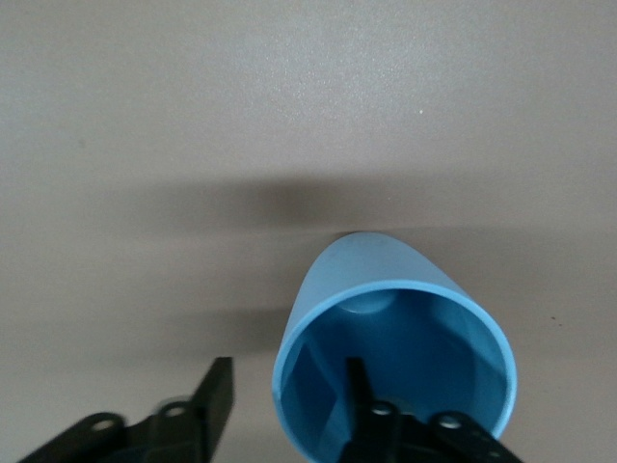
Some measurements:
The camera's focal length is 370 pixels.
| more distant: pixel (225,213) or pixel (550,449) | Pixel (550,449) |
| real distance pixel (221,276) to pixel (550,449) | 251 millimetres |
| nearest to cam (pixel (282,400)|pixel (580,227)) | Pixel (282,400) |
